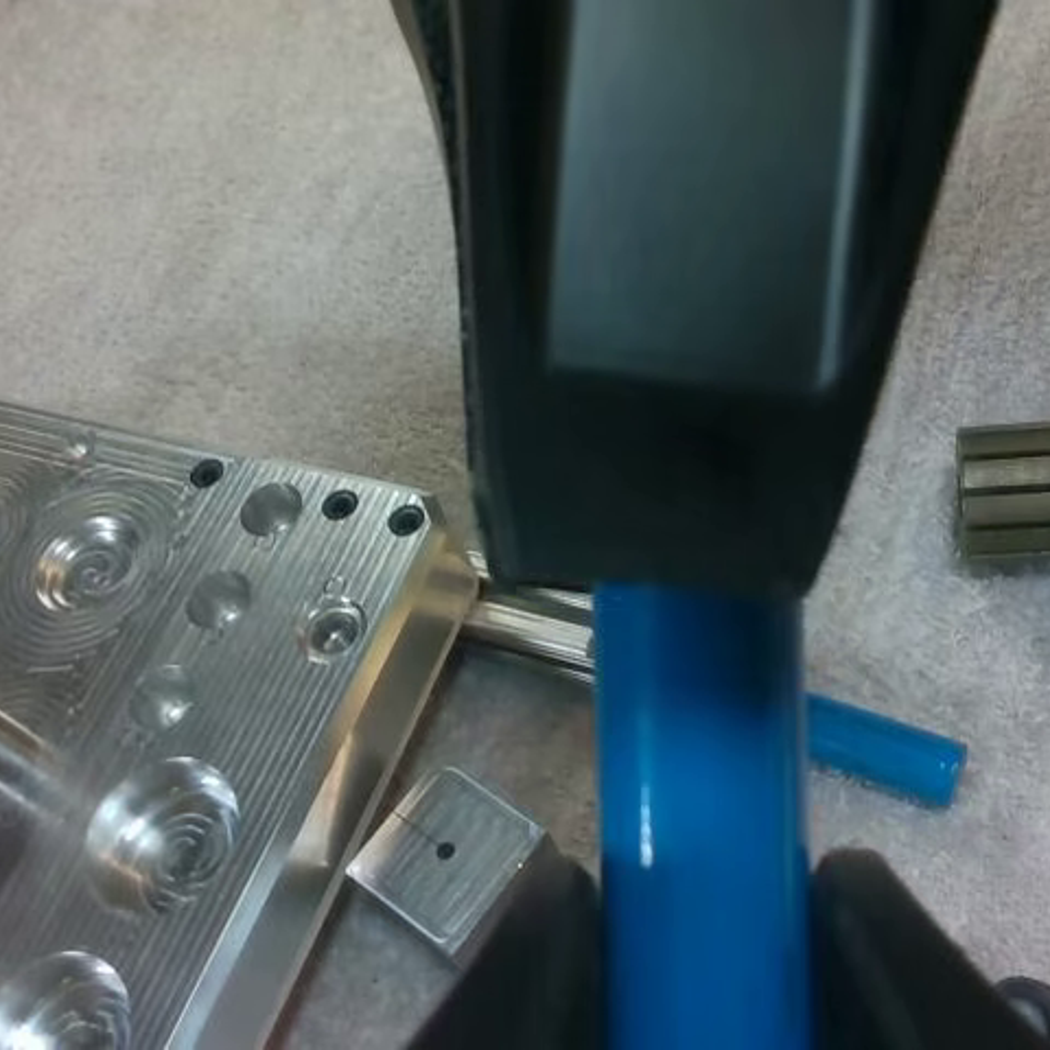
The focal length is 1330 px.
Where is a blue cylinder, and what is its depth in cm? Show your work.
Location: (701, 712)
Endpoints: (602, 819), (803, 815)
Size in pixels = sqrt((803 - 602)^2 + (819 - 815)^2) = 201 px
Actual size ≈ 1.5 cm
Distance from the camera = focal length * actual size / size in pixels = 1330 * 1.5 / 201 = 9.9 cm
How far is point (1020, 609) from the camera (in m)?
0.389
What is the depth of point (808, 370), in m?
0.085
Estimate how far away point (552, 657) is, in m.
0.390
